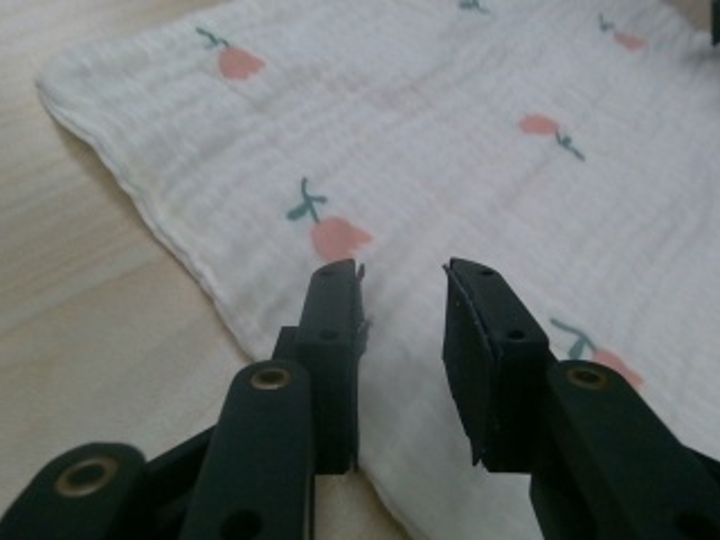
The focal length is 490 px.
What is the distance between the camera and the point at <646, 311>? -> It's roughly 15 cm from the lens.
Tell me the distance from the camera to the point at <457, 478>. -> Close to 9 cm.
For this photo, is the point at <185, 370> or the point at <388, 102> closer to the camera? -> It looks like the point at <185, 370> is nearer.
